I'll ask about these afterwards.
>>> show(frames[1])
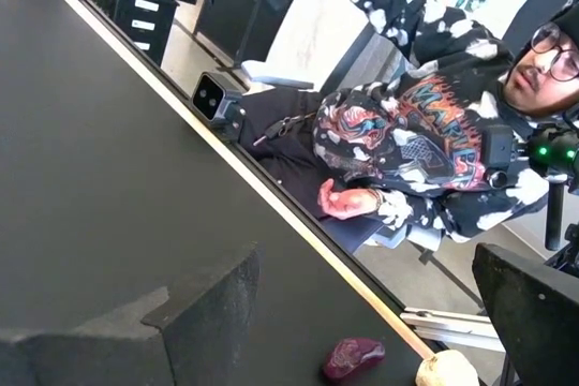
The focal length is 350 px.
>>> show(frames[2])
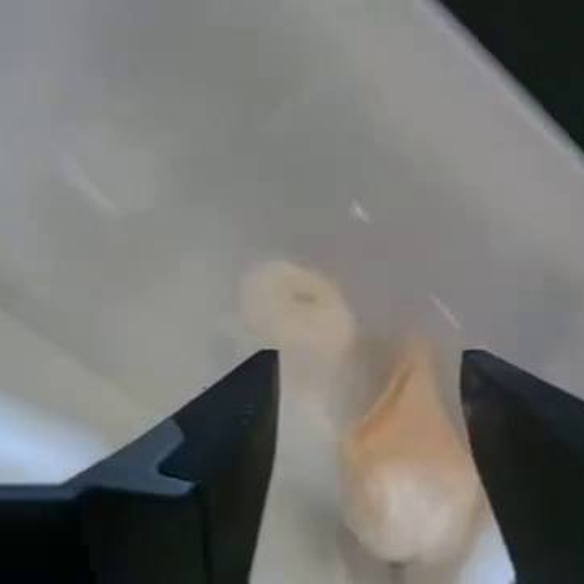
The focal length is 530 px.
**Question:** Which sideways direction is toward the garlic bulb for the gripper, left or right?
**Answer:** Right.

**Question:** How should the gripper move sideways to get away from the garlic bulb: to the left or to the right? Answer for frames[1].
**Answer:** Left.

